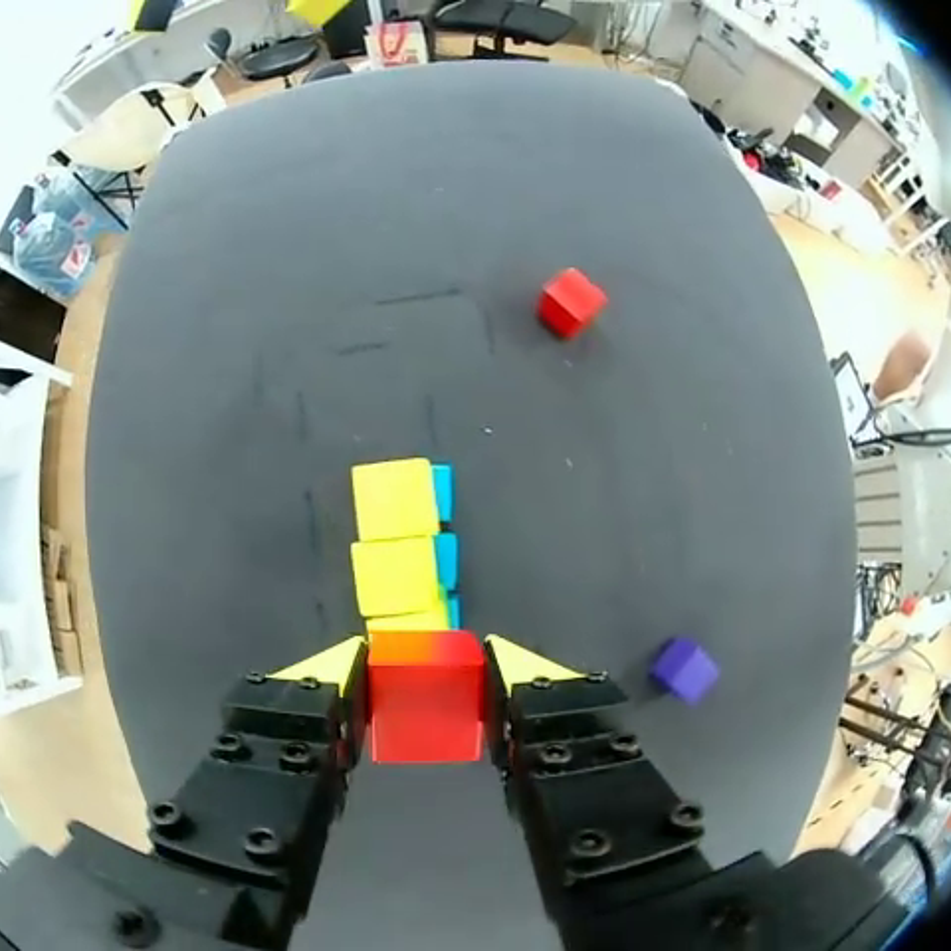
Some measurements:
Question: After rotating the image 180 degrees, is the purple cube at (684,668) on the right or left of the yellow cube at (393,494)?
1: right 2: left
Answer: 2: left

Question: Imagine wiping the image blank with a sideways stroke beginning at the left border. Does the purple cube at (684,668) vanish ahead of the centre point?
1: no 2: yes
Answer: 1: no

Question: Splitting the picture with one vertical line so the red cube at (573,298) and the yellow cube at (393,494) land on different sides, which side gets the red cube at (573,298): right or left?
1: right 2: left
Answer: 1: right

